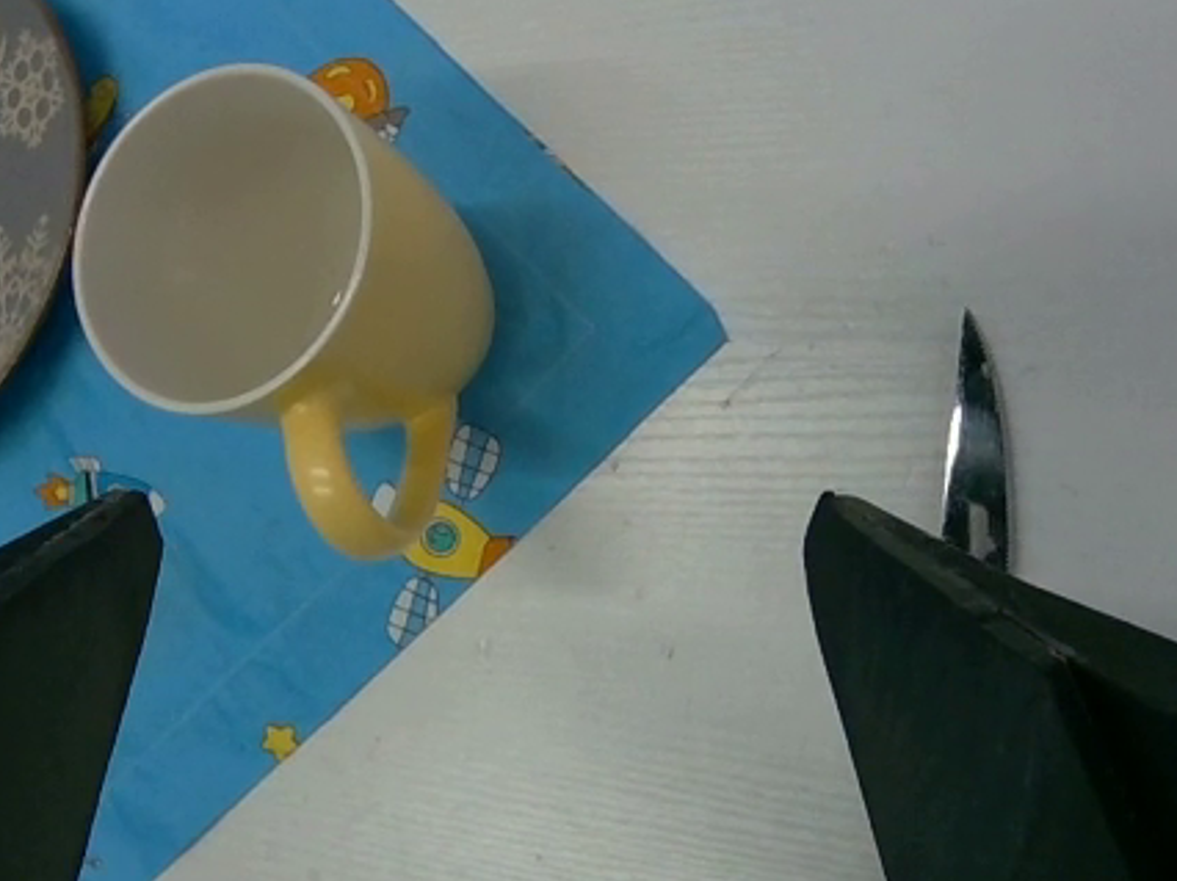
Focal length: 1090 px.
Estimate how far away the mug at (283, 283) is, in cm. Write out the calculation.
Actual span ≈ 11.1 cm
Edges: (109, 152), (455, 413)
Span in pixels = sqrt((455 - 109)^2 + (413 - 152)^2) = 433 px
Depth = focal length * actual span / span in pixels = 1090 * 11.1 / 433 = 27.9 cm
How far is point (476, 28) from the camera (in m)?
0.34
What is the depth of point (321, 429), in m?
0.23
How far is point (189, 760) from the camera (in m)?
0.34
